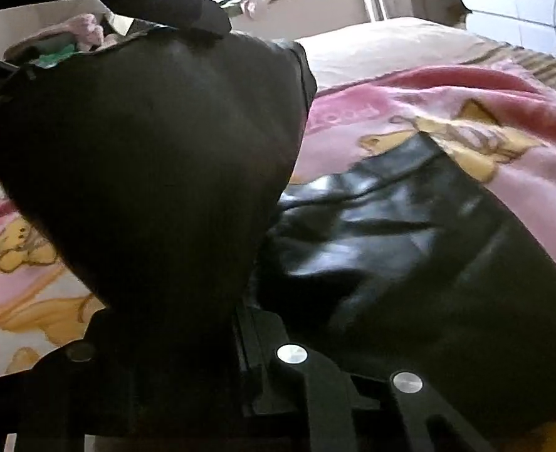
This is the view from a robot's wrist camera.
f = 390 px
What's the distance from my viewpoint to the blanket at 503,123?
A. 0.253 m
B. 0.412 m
B
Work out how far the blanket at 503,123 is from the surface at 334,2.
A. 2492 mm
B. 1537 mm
A
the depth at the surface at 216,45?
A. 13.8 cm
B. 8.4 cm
A
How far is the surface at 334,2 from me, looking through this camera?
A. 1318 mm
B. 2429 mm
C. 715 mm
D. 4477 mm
B
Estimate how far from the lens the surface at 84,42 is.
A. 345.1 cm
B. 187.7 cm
B
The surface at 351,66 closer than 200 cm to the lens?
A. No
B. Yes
B
